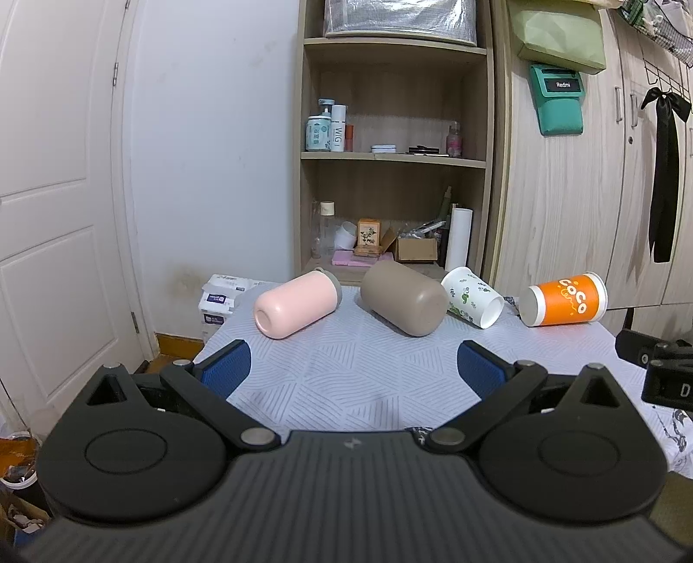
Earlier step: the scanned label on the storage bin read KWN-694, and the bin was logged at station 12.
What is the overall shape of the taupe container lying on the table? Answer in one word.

Cylindrical

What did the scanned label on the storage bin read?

KWN-694

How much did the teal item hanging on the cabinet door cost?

Can't tell from the photo.

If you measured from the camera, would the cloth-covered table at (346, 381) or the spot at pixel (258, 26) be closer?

the cloth-covered table at (346, 381)

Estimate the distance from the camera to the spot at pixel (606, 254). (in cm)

67.7 cm

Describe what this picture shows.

A black gripper with blue pads faces a cloth-covered table where four cups and bottles lie on their sides, with a shelf and wooden cabinet doors behind.

